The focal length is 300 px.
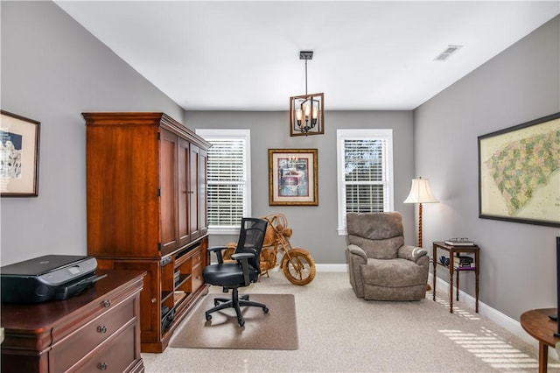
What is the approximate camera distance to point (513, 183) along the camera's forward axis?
2.85 meters

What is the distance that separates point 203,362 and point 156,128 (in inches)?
76.8

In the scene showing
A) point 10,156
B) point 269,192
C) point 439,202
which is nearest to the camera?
point 10,156

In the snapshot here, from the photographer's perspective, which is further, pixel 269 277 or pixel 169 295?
pixel 269 277

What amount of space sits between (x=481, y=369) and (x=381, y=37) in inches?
112

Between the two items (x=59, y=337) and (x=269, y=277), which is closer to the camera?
(x=59, y=337)

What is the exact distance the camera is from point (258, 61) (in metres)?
3.17

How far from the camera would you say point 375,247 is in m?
4.09

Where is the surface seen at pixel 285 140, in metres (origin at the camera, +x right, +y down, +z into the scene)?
(0.10, -0.78, 5.07)

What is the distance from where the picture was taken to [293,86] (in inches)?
153

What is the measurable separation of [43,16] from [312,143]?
374 cm

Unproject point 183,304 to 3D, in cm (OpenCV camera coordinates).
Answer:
(-103, 125, 317)

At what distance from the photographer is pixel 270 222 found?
447 centimetres

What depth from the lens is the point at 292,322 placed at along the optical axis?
308 cm

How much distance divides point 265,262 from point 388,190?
94.5 inches

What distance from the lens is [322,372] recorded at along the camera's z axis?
2.24 meters

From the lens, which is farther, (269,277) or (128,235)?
(269,277)

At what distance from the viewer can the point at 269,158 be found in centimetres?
505

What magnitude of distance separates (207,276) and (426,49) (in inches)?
125

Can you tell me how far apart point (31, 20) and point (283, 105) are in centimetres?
327

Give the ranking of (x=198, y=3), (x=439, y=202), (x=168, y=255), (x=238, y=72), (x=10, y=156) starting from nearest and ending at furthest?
(x=10, y=156) → (x=198, y=3) → (x=168, y=255) → (x=238, y=72) → (x=439, y=202)

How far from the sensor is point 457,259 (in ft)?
11.2

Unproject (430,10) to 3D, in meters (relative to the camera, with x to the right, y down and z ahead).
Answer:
(1.16, -1.36, 2.30)
